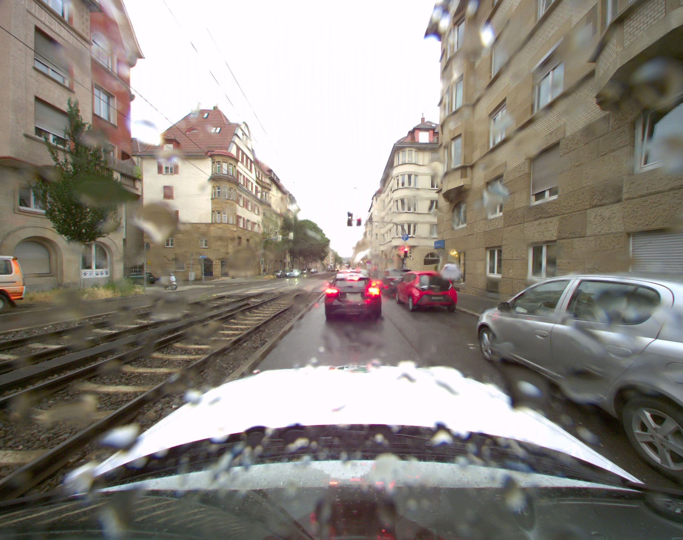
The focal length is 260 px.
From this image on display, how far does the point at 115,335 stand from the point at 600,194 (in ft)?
41.7

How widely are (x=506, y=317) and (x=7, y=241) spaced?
20.3m

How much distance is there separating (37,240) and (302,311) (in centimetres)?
1593

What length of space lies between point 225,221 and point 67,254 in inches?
799

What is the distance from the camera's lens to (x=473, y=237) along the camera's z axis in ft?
45.2

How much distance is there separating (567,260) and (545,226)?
1458 mm

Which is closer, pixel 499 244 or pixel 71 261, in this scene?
pixel 499 244

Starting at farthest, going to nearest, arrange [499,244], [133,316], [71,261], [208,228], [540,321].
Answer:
1. [208,228]
2. [71,261]
3. [499,244]
4. [133,316]
5. [540,321]

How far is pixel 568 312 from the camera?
287cm

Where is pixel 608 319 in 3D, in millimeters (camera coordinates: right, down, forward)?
(2397, 459, 2340)

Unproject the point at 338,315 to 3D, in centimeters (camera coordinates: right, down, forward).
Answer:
(-23, 137, 762)

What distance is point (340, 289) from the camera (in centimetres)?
772

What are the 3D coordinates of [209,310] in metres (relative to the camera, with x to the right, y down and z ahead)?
(-5.30, 1.59, 9.94)

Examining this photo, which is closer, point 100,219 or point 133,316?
point 133,316

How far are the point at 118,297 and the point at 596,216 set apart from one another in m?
19.3

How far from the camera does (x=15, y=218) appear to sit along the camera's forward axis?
12522 millimetres

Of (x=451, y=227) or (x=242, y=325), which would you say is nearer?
(x=242, y=325)

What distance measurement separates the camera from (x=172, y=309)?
9.98m

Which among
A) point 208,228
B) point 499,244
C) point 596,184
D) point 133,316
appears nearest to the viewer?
point 596,184

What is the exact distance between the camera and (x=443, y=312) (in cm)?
894

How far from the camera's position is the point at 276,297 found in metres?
14.0

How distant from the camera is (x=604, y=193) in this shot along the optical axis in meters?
6.72

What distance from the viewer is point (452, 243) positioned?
16.7 m
